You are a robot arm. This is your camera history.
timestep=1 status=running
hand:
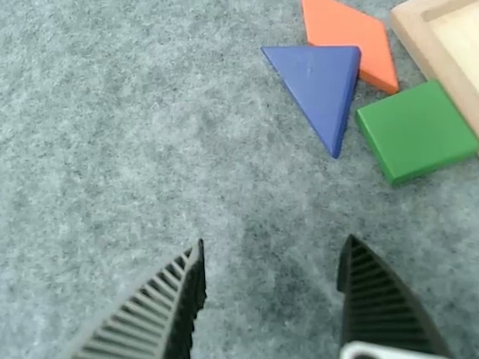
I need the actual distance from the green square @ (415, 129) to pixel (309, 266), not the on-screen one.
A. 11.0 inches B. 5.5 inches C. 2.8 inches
C. 2.8 inches
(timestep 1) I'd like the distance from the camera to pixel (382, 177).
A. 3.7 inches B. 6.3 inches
B. 6.3 inches
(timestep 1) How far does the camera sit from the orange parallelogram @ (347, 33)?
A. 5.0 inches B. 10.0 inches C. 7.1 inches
C. 7.1 inches
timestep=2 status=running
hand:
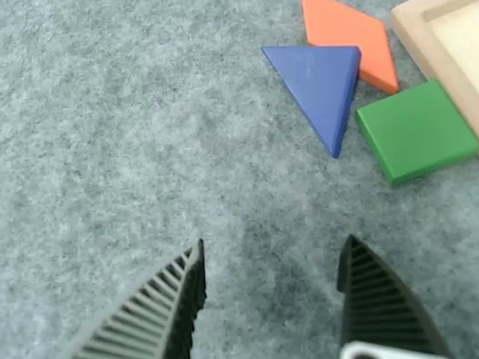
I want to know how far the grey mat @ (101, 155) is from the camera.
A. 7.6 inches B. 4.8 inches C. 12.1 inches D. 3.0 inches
A. 7.6 inches
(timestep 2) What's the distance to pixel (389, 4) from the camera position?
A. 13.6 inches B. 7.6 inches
B. 7.6 inches
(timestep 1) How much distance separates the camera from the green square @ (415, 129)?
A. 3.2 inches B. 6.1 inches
B. 6.1 inches
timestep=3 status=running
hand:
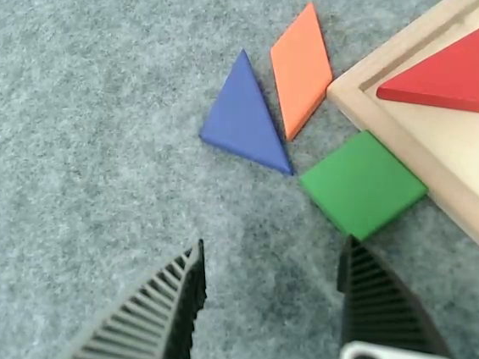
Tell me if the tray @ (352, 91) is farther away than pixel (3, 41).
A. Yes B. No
B. No
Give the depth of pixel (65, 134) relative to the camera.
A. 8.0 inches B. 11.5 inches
A. 8.0 inches
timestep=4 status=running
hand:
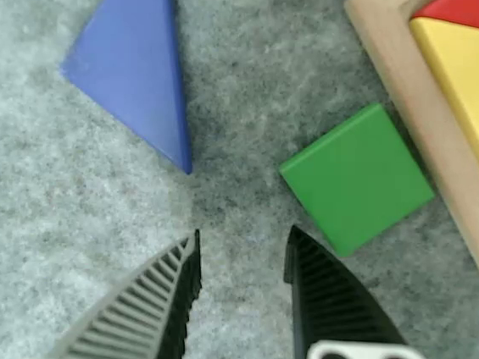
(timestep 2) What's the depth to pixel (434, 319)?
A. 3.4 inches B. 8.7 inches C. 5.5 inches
C. 5.5 inches
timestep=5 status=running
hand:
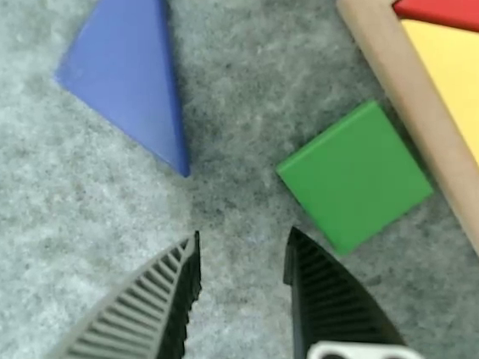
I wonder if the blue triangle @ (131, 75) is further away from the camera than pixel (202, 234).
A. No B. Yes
A. No
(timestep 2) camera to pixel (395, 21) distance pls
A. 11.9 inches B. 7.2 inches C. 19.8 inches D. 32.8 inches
B. 7.2 inches
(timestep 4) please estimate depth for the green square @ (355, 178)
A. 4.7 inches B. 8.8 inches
A. 4.7 inches
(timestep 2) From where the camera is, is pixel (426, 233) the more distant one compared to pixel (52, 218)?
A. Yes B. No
B. No
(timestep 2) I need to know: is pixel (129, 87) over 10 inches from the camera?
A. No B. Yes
A. No
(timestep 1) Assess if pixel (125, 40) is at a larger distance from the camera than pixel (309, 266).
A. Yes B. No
A. Yes
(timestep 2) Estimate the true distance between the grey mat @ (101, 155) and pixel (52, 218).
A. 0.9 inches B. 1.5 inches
B. 1.5 inches
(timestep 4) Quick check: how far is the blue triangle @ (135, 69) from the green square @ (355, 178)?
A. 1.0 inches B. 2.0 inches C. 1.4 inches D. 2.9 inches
D. 2.9 inches
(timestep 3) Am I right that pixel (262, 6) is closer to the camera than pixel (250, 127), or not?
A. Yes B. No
B. No
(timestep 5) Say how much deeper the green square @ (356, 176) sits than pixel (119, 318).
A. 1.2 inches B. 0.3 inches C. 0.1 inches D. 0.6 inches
A. 1.2 inches
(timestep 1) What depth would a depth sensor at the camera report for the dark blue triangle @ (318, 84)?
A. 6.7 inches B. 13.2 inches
A. 6.7 inches
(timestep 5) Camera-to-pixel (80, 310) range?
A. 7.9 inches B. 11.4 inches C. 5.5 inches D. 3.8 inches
C. 5.5 inches
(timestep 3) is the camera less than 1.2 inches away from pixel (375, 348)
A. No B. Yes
A. No
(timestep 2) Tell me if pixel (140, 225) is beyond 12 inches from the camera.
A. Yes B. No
B. No
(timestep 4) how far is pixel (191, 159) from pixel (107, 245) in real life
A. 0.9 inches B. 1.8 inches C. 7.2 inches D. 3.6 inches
B. 1.8 inches
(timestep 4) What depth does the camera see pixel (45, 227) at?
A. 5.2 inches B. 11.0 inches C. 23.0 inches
A. 5.2 inches
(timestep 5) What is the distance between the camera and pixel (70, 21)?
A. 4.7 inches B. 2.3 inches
A. 4.7 inches
